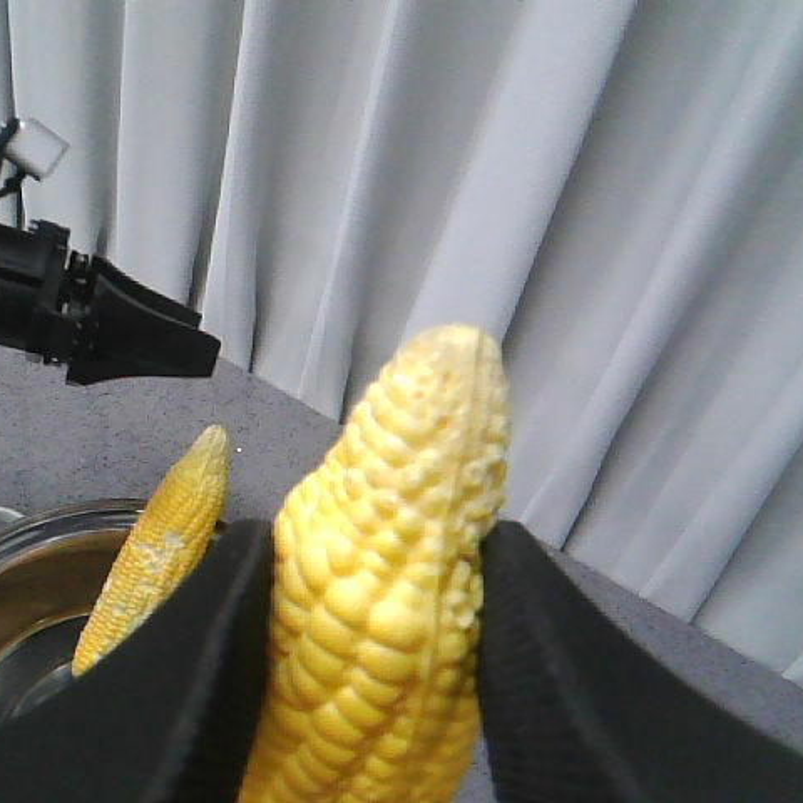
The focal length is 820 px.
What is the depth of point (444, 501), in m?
0.103
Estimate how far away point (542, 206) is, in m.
0.633
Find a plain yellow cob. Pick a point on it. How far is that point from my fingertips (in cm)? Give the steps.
Where the fingertips would meet: pixel (377, 581), depth ≈ 12.0 cm
Plain yellow cob: pixel (352, 611), depth ≈ 8.9 cm
Ahead = object depth - fingertip depth = 8.9 - 12.0 = -3.1 cm
Right of the fingertips ≈ -0.3 cm
Down from the fingertips ≈ -0.5 cm
Straight-line distance = √(ahead² + right² + down²) = √((-3.1)² + (-0.3)² + (-0.5)²) = 3.2 cm
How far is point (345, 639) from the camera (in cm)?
8.3
